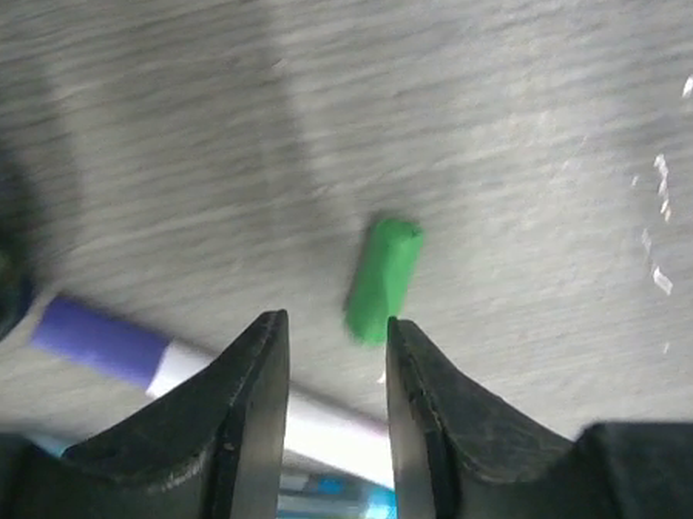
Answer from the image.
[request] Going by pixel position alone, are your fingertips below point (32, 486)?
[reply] No.
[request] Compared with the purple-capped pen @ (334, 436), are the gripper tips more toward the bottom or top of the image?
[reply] The gripper tips are nearer the top of the image than the purple-capped pen @ (334, 436).
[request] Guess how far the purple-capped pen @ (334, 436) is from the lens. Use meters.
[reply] In this image, the depth of the purple-capped pen @ (334, 436) is roughly 0.179 meters.
